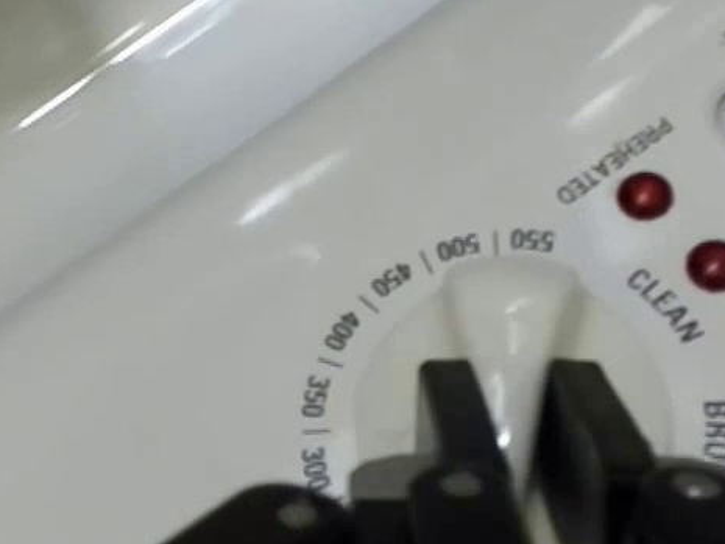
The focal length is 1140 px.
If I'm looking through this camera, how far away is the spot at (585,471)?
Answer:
I'd estimate 15 cm.
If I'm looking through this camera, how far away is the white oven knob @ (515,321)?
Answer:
I'd estimate 19 cm.
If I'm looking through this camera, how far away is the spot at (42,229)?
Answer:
I'd estimate 33 cm.
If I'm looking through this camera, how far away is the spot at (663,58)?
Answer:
I'd estimate 22 cm.
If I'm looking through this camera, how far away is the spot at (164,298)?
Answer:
I'd estimate 22 cm.
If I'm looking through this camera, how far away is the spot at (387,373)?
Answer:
I'd estimate 20 cm.
